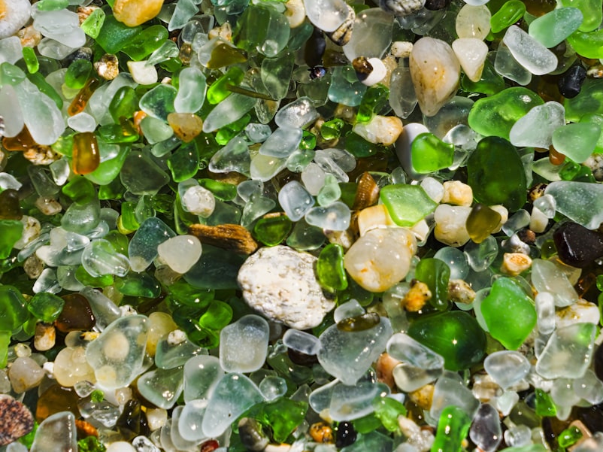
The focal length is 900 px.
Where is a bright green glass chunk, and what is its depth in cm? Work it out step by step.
Location: (451, 338)
Endpoints: (413, 321), (483, 353)
Apparent size = √((483 - 413)² + (353 - 321)²) = 77 px
True size ≈ 1.4 cm
Distance = focal length · true size / apparent size = 900 · 1.4 / 77 = 16.4 cm
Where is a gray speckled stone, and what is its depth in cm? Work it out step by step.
Location: (284, 286)
Endpoints: (247, 259), (323, 317)
Apparent size = √((323 - 247)² + (317 - 259)²) = 96 px
True size ≈ 1.8 cm
Distance = focal length · true size / apparent size = 900 · 1.8 / 96 = 16.9 cm
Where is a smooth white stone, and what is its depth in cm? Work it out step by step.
Location: (434, 74)
Endpoints: (431, 37), (435, 113)
Apparent size = √((435 - 431)² + (113 - 37)²) = 76 px
True size ≈ 1.5 cm
Distance = focal length · true size / apparent size = 900 · 1.5 / 76 = 17.8 cm
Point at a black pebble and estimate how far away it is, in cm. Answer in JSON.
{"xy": [580, 244], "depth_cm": 17.3}
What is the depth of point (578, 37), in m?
0.181
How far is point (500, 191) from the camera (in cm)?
17.5
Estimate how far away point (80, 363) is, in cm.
17.5
